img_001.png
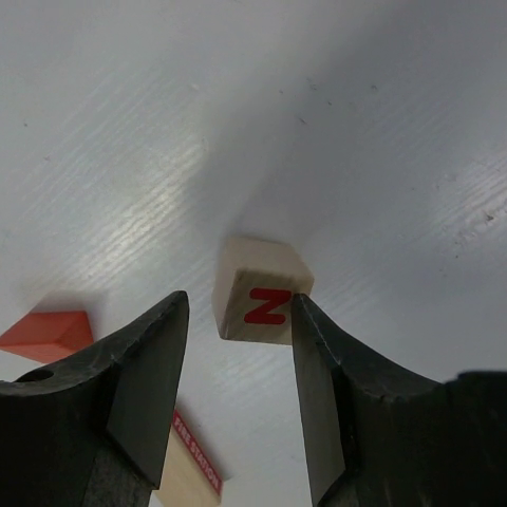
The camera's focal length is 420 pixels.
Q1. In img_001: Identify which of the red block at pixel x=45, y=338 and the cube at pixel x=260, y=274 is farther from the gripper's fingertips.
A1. the red block

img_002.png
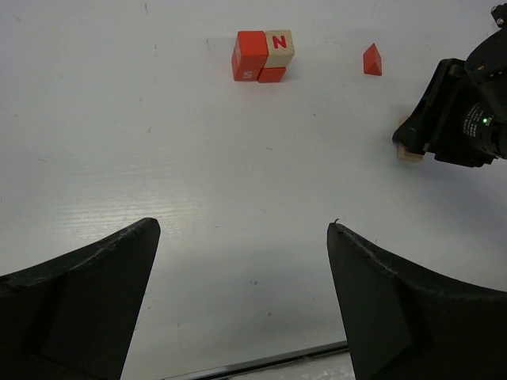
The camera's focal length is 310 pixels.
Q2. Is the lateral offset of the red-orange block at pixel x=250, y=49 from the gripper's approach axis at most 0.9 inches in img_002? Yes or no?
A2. no

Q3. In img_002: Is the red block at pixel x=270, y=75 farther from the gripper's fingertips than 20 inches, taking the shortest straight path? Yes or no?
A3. no

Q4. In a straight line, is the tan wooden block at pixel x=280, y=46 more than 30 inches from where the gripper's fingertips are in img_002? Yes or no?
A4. no

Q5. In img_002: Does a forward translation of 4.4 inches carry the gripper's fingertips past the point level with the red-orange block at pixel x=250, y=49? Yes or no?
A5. no

